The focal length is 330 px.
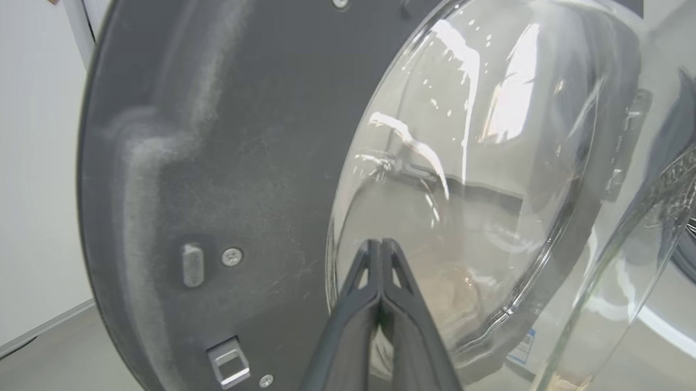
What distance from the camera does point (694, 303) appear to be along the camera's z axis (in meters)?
0.342

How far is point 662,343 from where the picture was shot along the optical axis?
366mm

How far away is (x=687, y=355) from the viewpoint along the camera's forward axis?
1.136ft

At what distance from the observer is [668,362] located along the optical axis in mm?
366

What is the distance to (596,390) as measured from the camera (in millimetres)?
453
